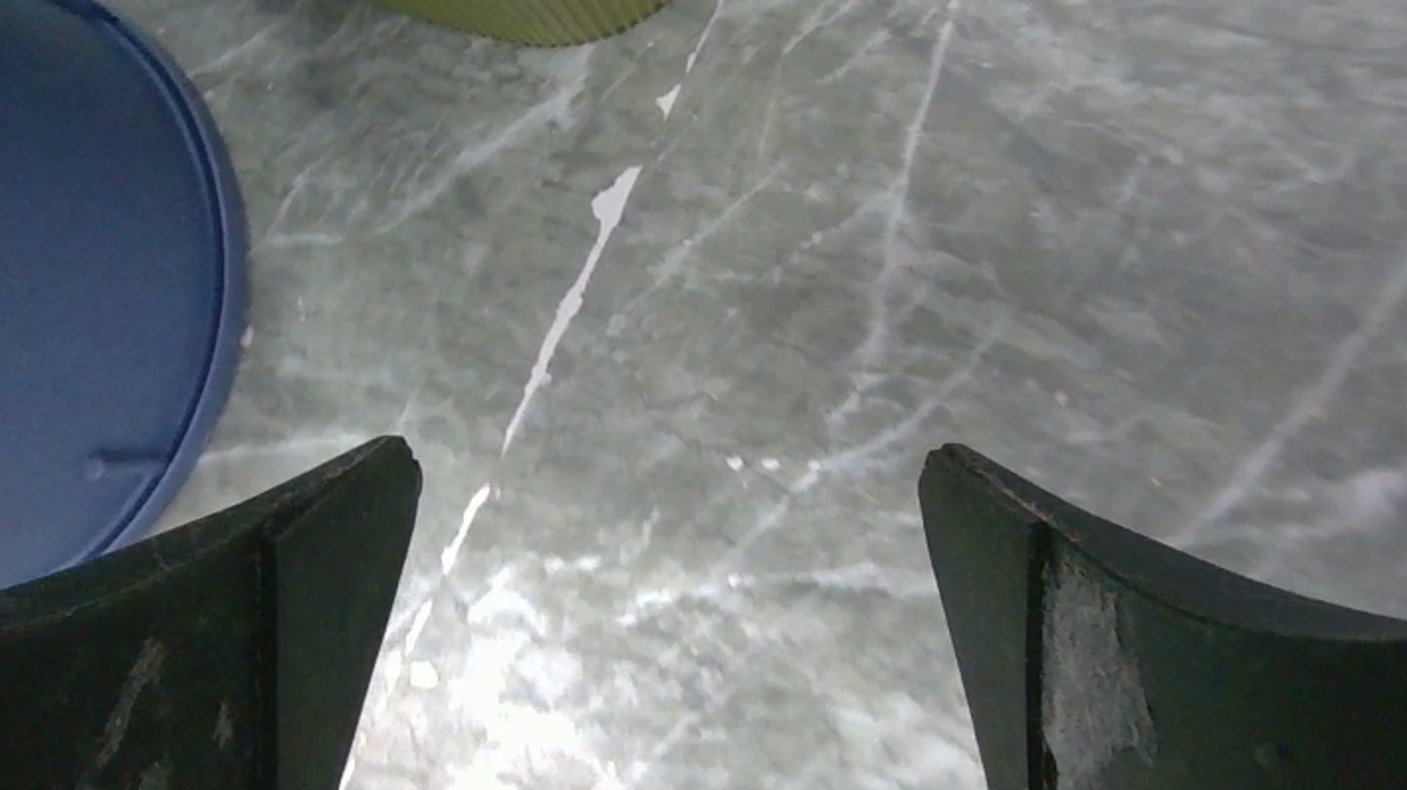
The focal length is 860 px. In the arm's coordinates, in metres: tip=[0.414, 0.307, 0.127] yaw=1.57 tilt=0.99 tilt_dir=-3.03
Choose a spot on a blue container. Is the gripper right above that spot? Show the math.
Blue container: at (46, 238)
Going straight down, the gripper lands at: (749, 459)
Offset right in the image ≈ -0.186 m
Offset up in the image ≈ 0.059 m
Image right, in the arm's axes = (cos(yaw), sin(yaw)) = (cos(1.57), sin(1.57)) = (0.001, 1.000)
Image up, in the arm's axes = (-sin(yaw), cos(yaw)) = (-1.000, 0.001)
Move = offset right · image right + offset up · image up = -0.186 · (0.001, 1.000) + 0.059 · (-1.000, 0.001) = (-0.059, -0.186) m
Goal = tip + move = (0.414, 0.307) + (-0.059, -0.186) = (0.355, 0.121) m
Distance to move = √((-0.059)² + (-0.186)²) = 0.195 m
Lined up (within 0.02 m)? 0.195 ≥ 0.02, so no
